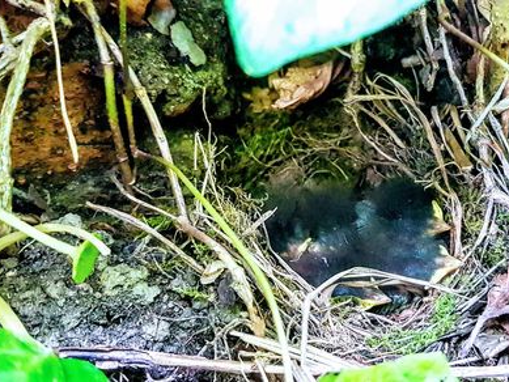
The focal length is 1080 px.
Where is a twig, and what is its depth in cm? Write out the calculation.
Pixel: (162, 361)
Endpoints: (58, 351), (325, 372)
Span in pixels = √((325 - 58)² + (372 - 351)²) = 268 px
Real span ≈ 9.1 cm
Distance = focal length × real span / span in pixels = 1080 × 9.1 / 268 = 36.7 cm
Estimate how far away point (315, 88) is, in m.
0.458
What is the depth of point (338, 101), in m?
0.471
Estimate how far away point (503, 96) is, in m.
0.441
